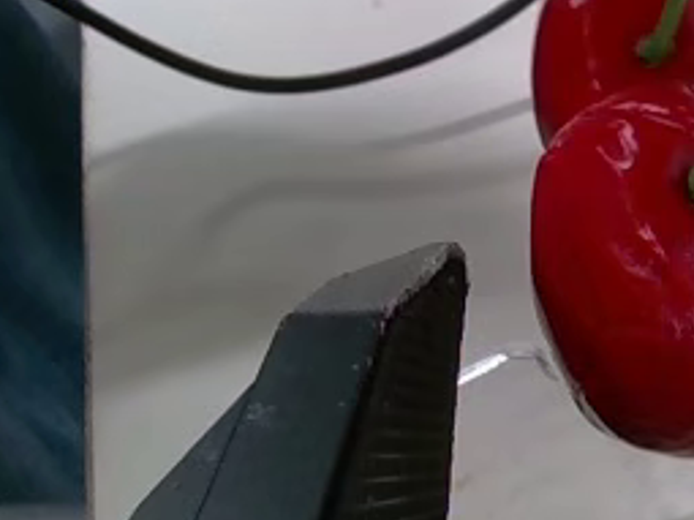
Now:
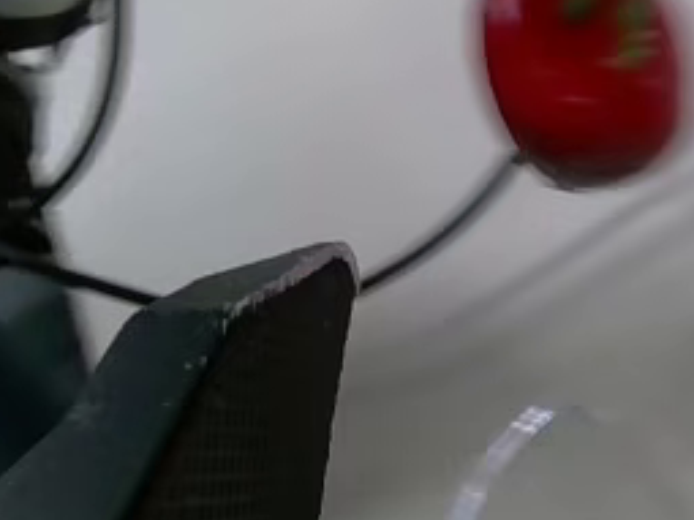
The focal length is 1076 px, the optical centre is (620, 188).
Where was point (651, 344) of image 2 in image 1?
hidden
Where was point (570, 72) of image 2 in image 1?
moved
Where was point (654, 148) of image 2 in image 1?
moved
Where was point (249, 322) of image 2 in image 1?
on the gripper
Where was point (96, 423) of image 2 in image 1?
on the gripper
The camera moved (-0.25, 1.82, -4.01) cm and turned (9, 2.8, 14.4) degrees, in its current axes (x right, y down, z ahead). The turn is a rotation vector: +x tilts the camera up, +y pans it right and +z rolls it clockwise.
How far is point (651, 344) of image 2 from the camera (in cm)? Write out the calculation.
In image 1: hidden, so can't triangulate
Estimated depth ≈ 31.8 cm
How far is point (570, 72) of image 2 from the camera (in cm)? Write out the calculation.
In image 1: it moved, so can't triangulate
Estimated depth ≈ 12.5 cm
